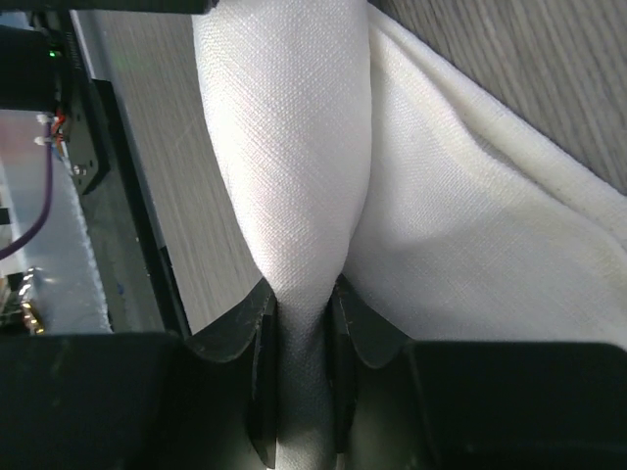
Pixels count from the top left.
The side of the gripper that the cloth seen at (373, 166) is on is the right.
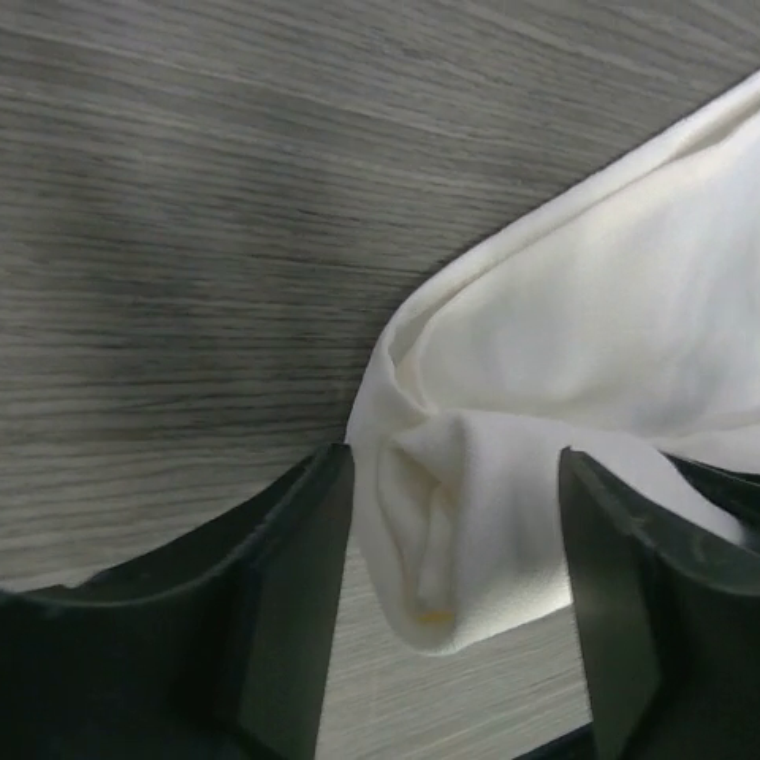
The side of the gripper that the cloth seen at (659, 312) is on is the right.
